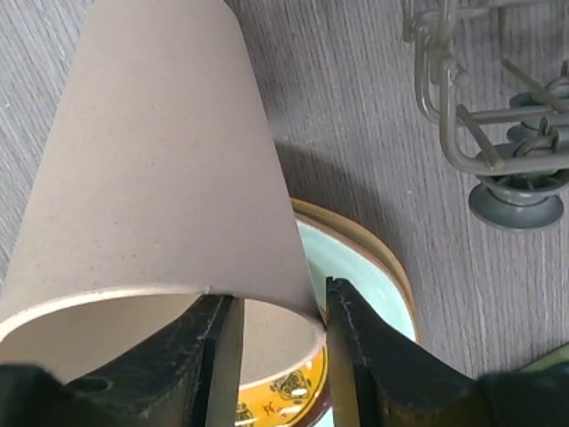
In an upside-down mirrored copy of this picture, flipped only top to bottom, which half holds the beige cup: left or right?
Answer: left
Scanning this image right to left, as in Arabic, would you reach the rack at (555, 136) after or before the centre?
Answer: before
